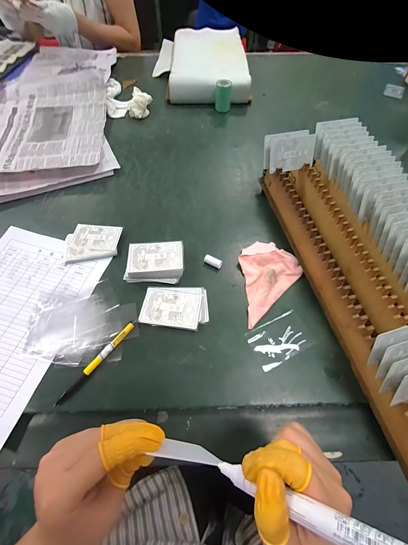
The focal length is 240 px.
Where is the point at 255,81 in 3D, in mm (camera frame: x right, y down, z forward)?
(162, -598, 741)

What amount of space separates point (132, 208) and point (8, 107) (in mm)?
517

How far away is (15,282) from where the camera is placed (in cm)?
38.5

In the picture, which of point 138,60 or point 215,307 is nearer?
point 215,307

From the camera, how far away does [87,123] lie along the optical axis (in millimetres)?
606

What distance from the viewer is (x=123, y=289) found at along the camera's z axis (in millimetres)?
381

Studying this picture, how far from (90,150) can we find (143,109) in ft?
0.645

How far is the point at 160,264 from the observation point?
1.218 ft

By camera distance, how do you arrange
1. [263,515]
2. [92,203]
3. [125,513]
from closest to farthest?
[263,515] < [125,513] < [92,203]

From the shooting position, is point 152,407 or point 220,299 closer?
point 152,407

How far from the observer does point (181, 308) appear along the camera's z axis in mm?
355

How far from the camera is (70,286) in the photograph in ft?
1.254

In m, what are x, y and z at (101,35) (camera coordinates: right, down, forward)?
(-0.370, -0.851, 0.851)

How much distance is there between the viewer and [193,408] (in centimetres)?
30.6

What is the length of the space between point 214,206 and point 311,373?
1.085 feet

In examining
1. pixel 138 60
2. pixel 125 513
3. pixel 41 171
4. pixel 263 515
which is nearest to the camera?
pixel 263 515

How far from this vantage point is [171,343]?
0.336m

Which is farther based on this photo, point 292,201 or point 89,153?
point 89,153

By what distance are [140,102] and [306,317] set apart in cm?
65.4

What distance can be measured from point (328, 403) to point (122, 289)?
1.088 ft

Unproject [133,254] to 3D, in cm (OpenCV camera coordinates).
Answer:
(-11.4, -3.0, 38.1)

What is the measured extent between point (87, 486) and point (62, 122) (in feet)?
2.454

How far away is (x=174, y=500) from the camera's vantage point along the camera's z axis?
0.351m
